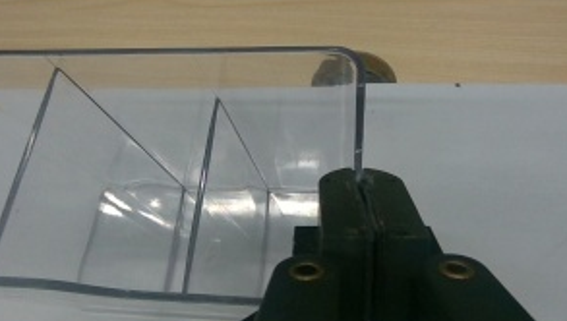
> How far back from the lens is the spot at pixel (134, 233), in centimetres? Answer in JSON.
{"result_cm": 20.1}
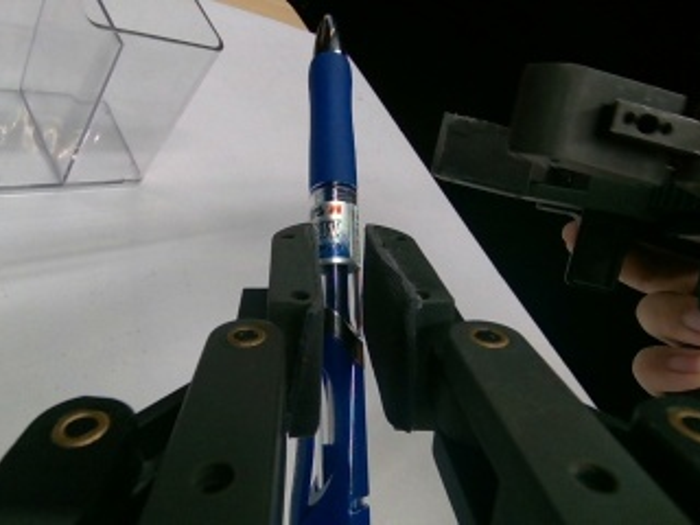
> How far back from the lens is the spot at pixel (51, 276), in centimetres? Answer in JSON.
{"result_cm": 17.7}
